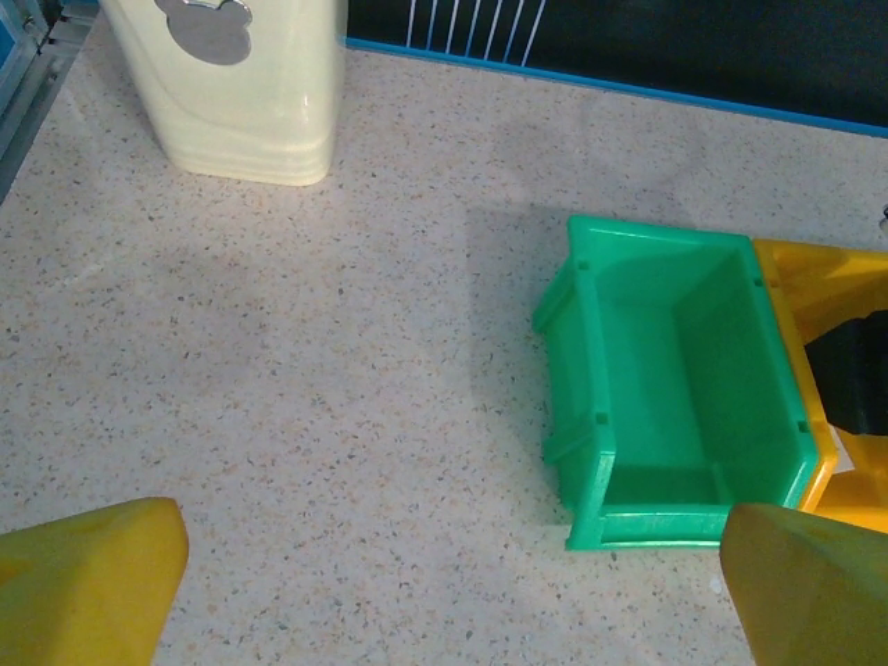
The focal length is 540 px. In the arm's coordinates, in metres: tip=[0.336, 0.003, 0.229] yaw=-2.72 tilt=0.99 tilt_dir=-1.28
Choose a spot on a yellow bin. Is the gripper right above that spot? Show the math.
Yellow bin: at (822, 287)
Going straight down, the gripper lands at: (370, 595)
Gap right in the image ~ 0.289 m
Gap up in the image ~ 0.194 m
Image right, in the arm's axes = (cos(yaw), sin(yaw)) = (cos(-2.72), sin(-2.72)) = (-0.912, -0.409)
Image up, in the arm's axes = (-sin(yaw), cos(yaw)) = (0.409, -0.912)
Move = gap right * image right + gap up * image up = 0.289 * (-0.912, -0.409) + 0.194 * (0.409, -0.912) = (-0.184, -0.295) m
Target = tip + move = (0.336, 0.003) + (-0.184, -0.295) = (0.152, -0.292) m
Length of the move = sqrt((-0.184)**2 + (-0.295)**2) = 0.348 m
Lined up (within 0.02 m)? 0.348 >= 0.02, so no
